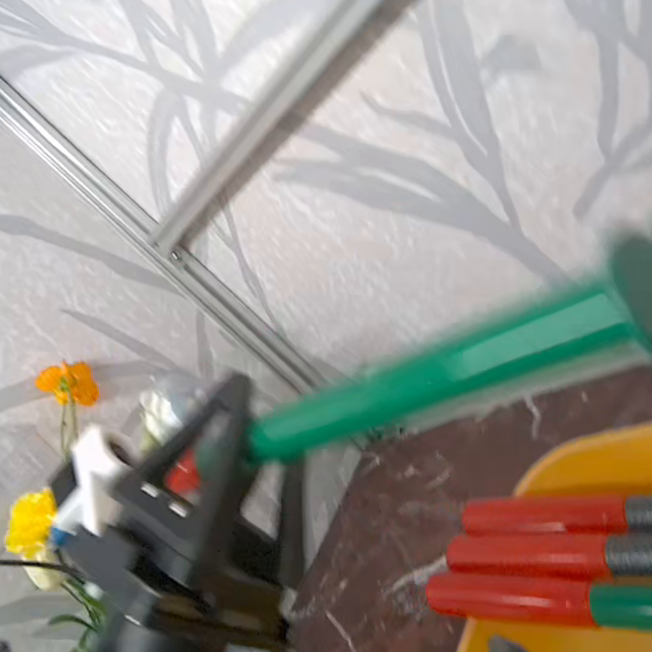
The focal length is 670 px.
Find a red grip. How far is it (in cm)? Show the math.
Pixel: (506, 598)
Endpoints: (425, 592), (587, 603)
Apparent size = sqrt((587 - 425)^2 + (603 - 592)^2) = 162 px
Actual size ≈ 10.3 cm
Distance from the camera = focal length * actual size / apparent size = 670 * 10.3 / 162 = 42.6 cm
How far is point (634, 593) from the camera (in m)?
0.358
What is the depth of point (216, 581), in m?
0.273
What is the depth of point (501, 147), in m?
0.576
